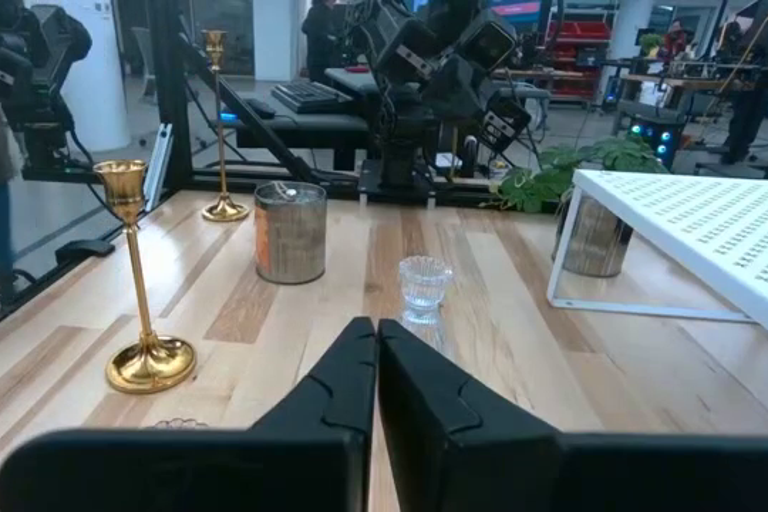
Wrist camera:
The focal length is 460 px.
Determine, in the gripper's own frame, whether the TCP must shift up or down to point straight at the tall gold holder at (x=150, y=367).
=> down
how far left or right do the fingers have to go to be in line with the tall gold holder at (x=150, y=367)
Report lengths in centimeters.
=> 15 centimeters left
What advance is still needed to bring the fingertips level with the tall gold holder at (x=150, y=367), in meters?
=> ~0.20 meters
